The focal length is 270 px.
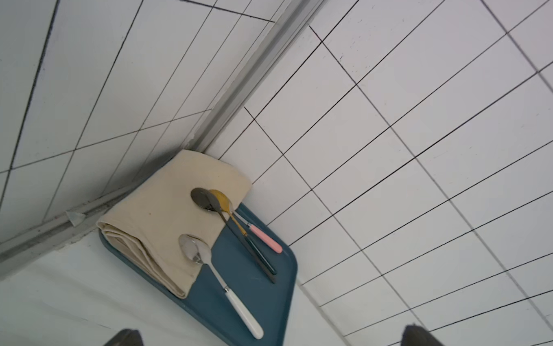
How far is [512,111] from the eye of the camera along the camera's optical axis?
42.0 centimetres

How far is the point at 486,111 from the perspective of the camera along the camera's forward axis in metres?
0.429

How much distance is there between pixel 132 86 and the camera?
0.916ft

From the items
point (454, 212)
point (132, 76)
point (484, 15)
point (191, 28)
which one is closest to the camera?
point (132, 76)

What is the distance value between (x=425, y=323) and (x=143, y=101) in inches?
23.75

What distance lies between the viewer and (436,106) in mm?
446

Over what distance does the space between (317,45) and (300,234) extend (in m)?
0.338

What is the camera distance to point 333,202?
1.746ft

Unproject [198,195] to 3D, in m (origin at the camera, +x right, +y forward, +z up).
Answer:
(-0.129, 0.445, -0.036)

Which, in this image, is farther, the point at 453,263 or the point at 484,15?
the point at 453,263

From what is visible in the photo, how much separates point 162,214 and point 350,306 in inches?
16.74

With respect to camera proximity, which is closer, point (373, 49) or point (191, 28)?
point (191, 28)

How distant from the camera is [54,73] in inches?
7.58

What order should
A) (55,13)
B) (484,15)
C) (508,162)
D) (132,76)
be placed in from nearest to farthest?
(55,13) → (132,76) → (484,15) → (508,162)

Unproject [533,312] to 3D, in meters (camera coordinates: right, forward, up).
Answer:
(0.421, 0.472, -0.216)

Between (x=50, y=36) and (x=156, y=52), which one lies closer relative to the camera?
(x=50, y=36)

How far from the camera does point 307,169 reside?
53.1 centimetres

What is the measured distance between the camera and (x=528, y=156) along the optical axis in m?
0.428

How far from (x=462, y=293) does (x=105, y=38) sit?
0.623m

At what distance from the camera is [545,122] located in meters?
0.412

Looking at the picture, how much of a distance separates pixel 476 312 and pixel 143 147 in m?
0.621

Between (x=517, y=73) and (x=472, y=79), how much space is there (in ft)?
0.170

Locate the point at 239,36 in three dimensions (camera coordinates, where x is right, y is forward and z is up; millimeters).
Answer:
(-53, 393, 182)
